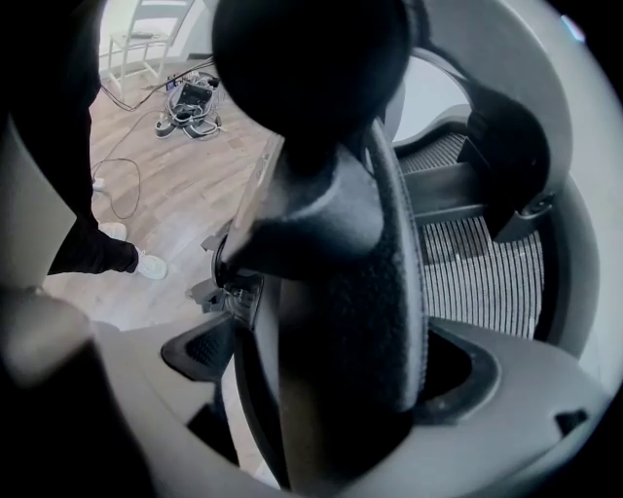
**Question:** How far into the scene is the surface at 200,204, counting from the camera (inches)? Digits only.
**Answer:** 29.9

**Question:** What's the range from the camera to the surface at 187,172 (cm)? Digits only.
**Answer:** 70.8

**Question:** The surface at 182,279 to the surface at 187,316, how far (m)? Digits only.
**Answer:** 0.206

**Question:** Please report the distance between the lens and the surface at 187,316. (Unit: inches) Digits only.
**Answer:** 24.1

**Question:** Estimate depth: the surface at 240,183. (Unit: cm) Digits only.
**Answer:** 98.4

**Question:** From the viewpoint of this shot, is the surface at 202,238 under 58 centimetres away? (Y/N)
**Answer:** N

